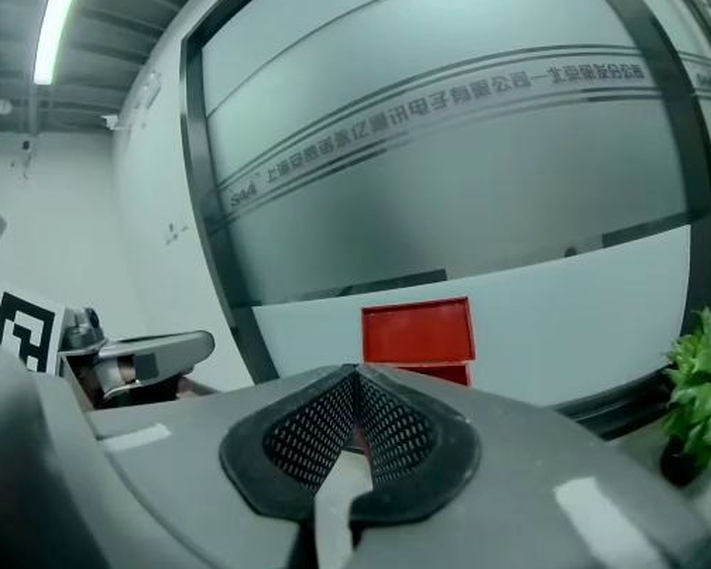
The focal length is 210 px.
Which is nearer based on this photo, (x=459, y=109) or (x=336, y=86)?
(x=459, y=109)

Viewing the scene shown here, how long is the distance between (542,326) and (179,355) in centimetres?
86.1

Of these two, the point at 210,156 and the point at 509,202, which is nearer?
the point at 509,202

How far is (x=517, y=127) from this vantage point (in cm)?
42.3

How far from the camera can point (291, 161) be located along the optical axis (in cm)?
71.3

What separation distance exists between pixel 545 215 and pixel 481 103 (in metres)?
0.376

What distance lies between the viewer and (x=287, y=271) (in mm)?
872

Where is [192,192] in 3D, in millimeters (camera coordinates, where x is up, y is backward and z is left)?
(426, -825, 796)

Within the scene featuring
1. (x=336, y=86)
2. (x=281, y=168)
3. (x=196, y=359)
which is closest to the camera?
(x=196, y=359)

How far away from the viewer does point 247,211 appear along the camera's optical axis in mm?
864

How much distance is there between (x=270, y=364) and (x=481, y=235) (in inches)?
44.83

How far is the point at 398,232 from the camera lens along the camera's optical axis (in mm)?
654

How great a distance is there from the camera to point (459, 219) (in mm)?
574

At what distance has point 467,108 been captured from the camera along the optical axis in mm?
456

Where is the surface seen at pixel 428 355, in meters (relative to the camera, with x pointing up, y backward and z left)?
(-0.236, -0.678, -0.239)

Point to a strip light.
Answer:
[52,17]

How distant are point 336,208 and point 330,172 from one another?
126mm

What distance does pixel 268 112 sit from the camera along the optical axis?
680 millimetres
